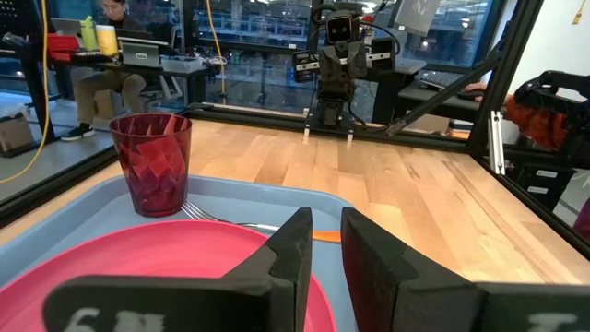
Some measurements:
Given the gripper's current pointing direction, how far ahead of the fingertips is the tray at pixel (241, 202) (centimetres)? Roughly is fine. Don't use digits. Twenty-eight centimetres.
How far is the tray at pixel (241, 202) laterally from where the fingertips are (centimetres)? Roughly is fine. Don't use digits. Nine centimetres left.
Please estimate how far the fork at pixel (323, 235) lies ahead of the gripper tips along its pointing axis. Answer in centimetres. Roughly is fine. Don't use digits. Twenty-two centimetres.
how far is the fork at pixel (323, 235) off the gripper line vertically in the hand cam
Answer in centimetres. Roughly is fine. Don't use digits. Fifteen centimetres down.
